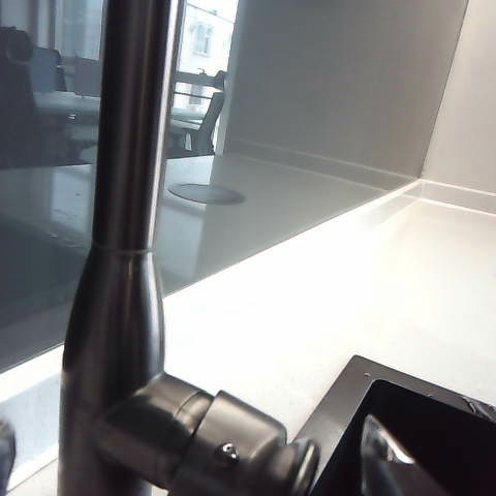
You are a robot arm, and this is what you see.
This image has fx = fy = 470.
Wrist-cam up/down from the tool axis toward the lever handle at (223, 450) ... down
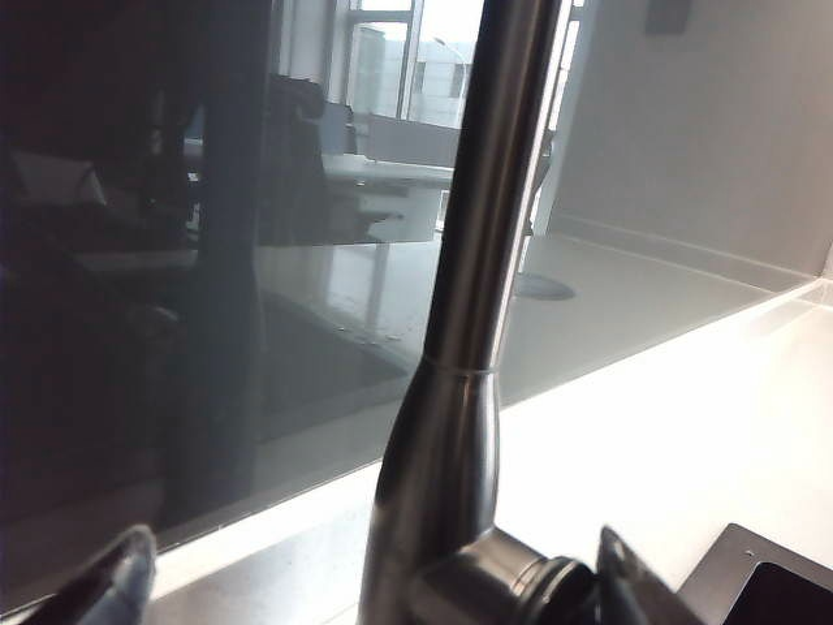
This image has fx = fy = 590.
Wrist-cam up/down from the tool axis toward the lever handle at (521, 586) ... down
